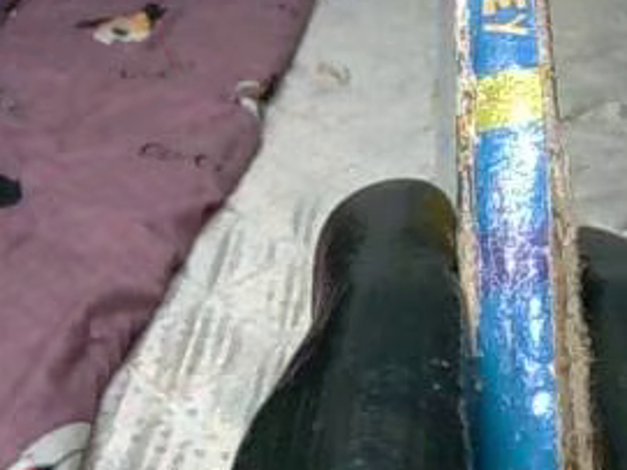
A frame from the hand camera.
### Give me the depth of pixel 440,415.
around 6.2 centimetres

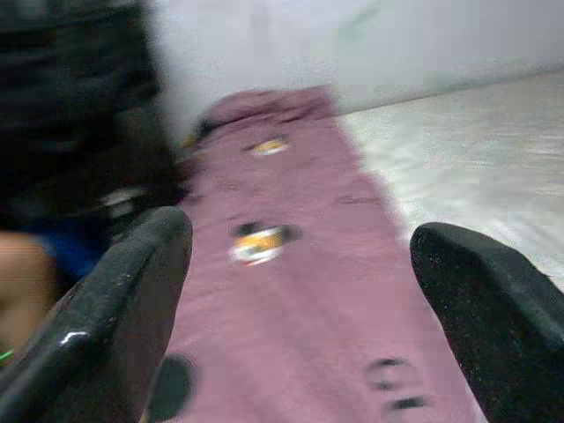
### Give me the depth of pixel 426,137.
around 102.4 centimetres

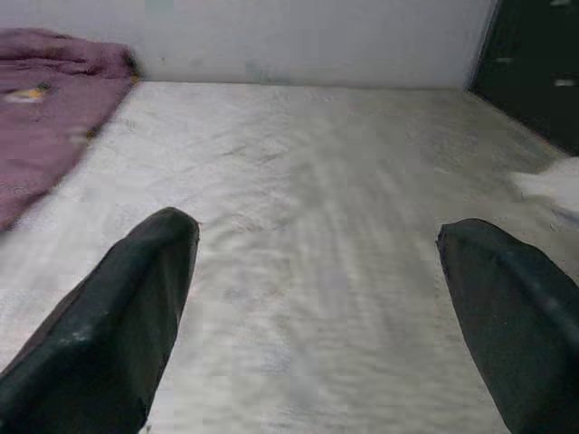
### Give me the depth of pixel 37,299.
around 53.5 centimetres

